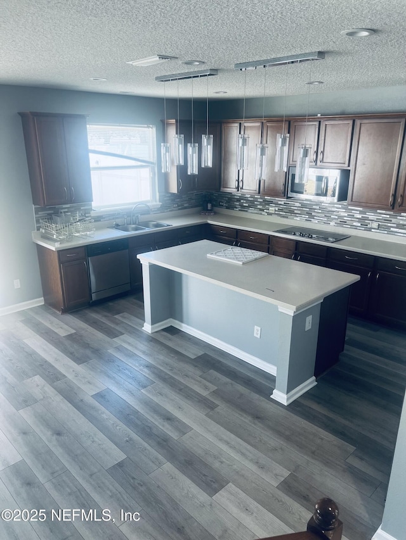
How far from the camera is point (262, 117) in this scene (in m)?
5.86

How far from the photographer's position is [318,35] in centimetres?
217

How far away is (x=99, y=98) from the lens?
5230 millimetres

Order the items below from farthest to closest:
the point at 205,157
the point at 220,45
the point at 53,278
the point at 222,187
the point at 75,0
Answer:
the point at 222,187
the point at 53,278
the point at 205,157
the point at 220,45
the point at 75,0

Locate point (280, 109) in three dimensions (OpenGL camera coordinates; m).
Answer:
(1.07, 2.24, -5.65)

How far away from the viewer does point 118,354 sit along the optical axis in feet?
13.2

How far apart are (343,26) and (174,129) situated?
411 cm

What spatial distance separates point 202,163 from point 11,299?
3163 mm

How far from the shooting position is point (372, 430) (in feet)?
9.72

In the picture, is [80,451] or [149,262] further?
[149,262]

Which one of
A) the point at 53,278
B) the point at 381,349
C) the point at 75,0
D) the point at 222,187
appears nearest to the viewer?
the point at 75,0

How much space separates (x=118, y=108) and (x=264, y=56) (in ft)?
10.6

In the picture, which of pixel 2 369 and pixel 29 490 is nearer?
pixel 29 490

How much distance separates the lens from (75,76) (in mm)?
3758

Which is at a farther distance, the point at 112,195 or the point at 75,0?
the point at 112,195

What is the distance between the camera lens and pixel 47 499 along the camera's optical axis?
7.89 ft

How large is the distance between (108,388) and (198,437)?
3.21 ft

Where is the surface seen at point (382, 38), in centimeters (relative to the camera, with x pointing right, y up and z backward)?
(97, 125, -219)

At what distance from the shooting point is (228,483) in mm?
2518

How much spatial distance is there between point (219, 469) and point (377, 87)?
419cm

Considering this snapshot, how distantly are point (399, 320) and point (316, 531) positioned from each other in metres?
3.96

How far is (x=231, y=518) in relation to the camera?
2.28m

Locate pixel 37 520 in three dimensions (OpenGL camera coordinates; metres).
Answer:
(-0.93, -1.41, -2.28)
